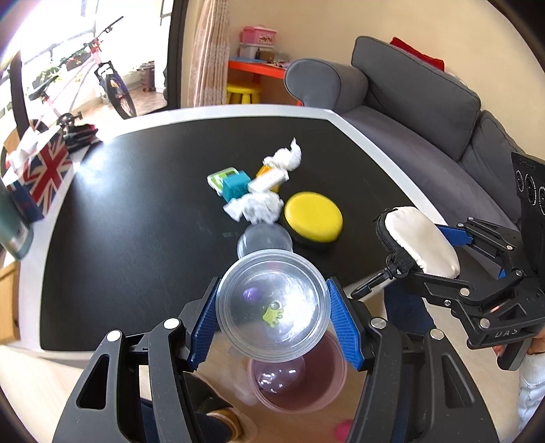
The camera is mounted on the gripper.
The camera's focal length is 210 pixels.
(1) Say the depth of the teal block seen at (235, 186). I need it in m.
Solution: approx. 0.246 m
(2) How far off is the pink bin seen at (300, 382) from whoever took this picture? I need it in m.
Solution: approx. 0.490 m
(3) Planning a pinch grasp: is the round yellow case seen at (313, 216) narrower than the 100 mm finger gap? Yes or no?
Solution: yes
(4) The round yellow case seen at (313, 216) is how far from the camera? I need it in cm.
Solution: approx. 23.8 cm
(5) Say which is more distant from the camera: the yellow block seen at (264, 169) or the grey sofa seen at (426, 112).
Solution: the grey sofa
